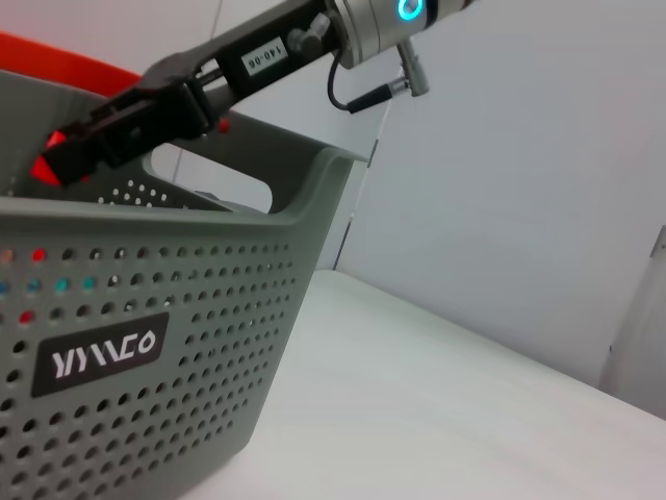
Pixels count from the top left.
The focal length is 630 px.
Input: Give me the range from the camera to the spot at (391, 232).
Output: ~935 millimetres
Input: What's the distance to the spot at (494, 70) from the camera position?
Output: ~866 millimetres
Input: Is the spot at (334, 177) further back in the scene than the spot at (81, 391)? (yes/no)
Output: yes
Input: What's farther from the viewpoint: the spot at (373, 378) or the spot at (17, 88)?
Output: the spot at (373, 378)
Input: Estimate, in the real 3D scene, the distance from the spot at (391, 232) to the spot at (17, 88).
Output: ~596 millimetres
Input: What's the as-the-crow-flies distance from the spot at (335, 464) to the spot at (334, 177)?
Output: ~201 millimetres
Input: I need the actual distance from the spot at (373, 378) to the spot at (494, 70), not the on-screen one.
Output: ~495 millimetres
